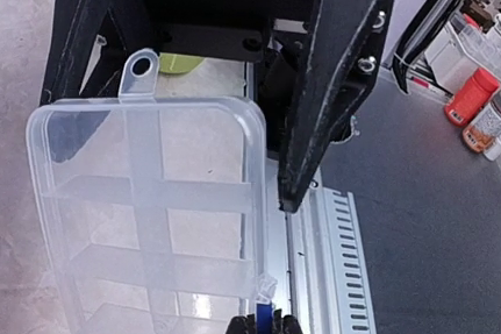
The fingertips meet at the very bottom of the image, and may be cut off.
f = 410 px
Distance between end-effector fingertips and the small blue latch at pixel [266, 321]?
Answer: 0.6 cm
